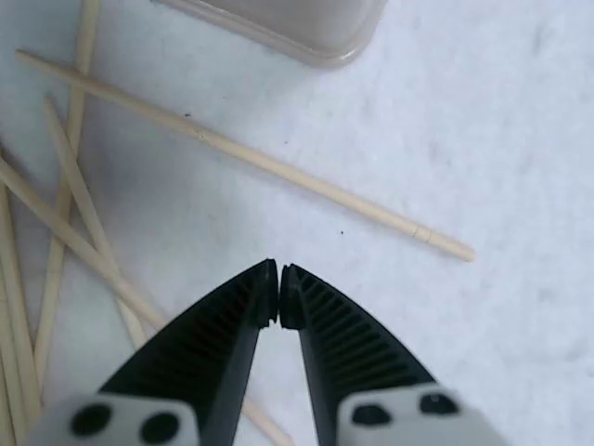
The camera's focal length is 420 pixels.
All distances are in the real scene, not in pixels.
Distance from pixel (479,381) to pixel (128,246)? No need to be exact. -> Around 15 cm
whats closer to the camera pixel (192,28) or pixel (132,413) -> Pixel (132,413)
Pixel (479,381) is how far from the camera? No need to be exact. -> Around 17 cm
